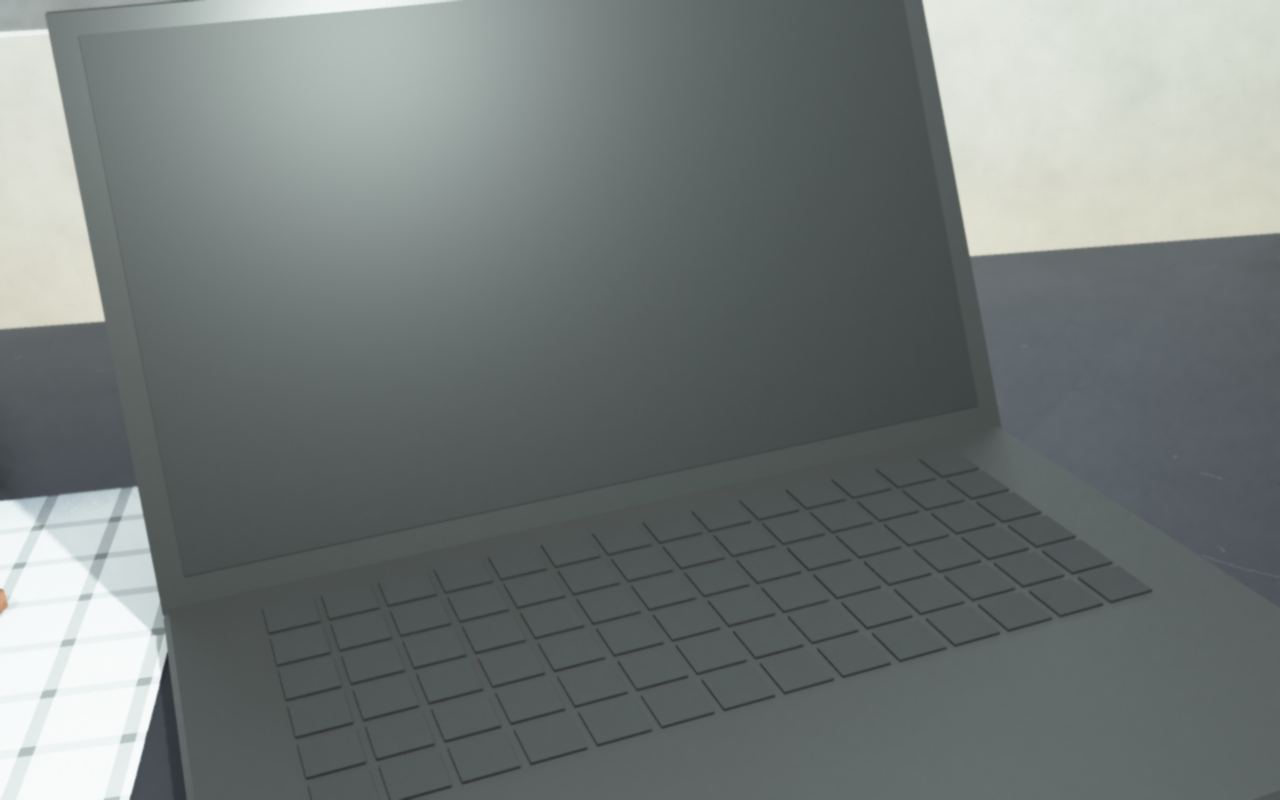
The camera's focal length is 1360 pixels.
Q: How far into the scene is the laptop located at (608,421), counting from the camera?
A) 31.8 centimeters
B) 13.0 centimeters
C) 49.7 centimeters
D) 20.3 centimeters
A: C) 49.7 centimeters
Q: Tell me how far into the scene point (80,723) sits, measured from the camera.
A) 41.2 centimeters
B) 155.9 centimeters
C) 80.2 centimeters
A: A) 41.2 centimeters
Q: What distance is point (543,617) from the camera at?
A) 24.8 centimeters
B) 43.1 centimeters
A: B) 43.1 centimeters
